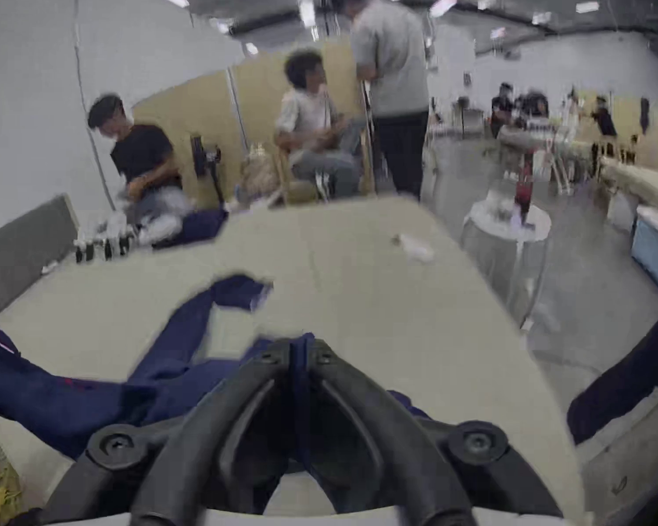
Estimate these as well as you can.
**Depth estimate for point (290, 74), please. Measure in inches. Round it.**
About 48 in.

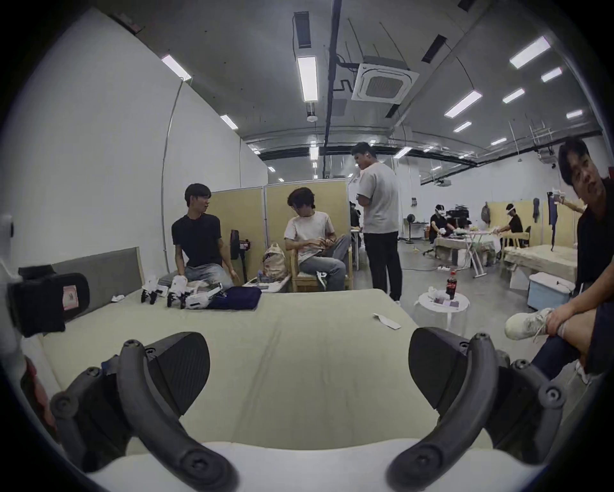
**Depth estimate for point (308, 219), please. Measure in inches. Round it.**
About 68 in.

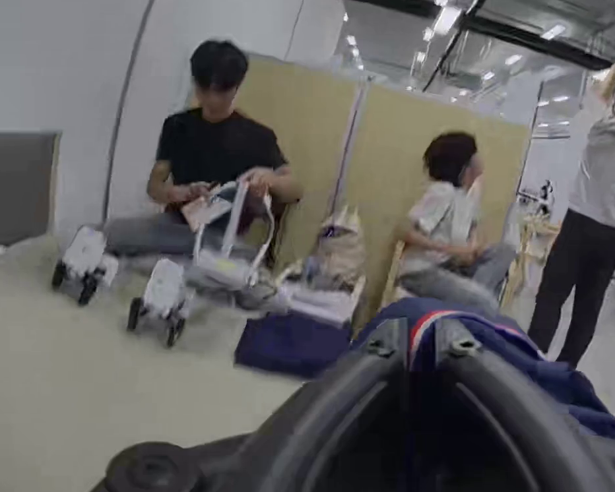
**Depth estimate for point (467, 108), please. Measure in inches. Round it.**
About 71 in.

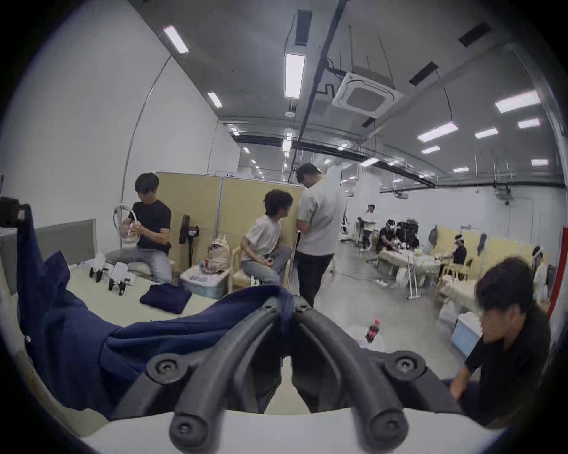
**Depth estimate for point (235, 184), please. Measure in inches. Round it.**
About 76 in.

